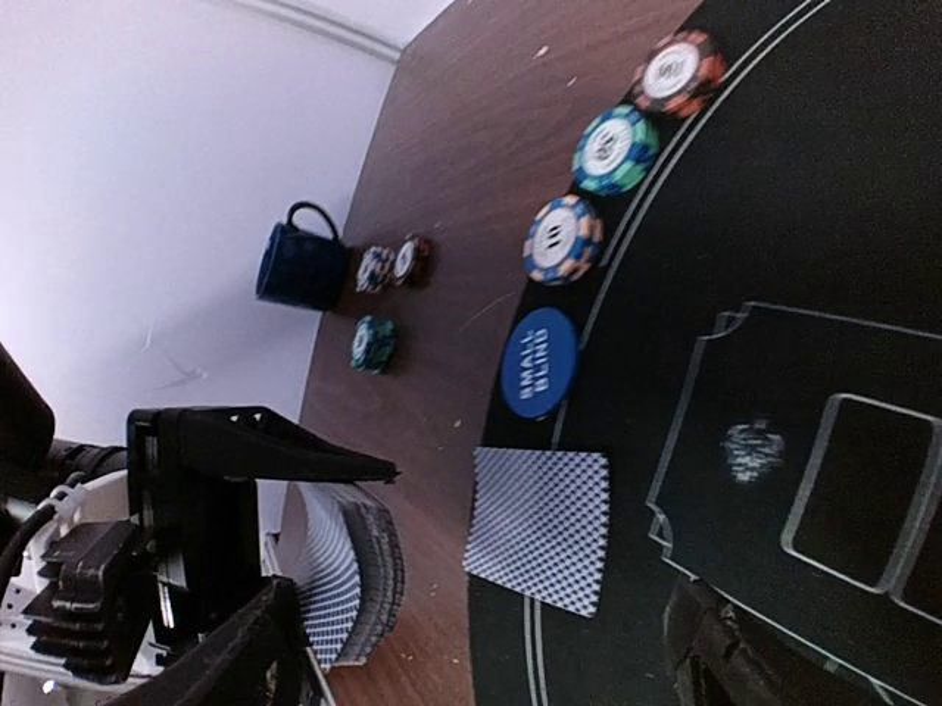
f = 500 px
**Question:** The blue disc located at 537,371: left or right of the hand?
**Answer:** right

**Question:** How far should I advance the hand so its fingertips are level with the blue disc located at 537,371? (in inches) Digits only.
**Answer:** 5.1

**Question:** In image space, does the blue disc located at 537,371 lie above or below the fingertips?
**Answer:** above

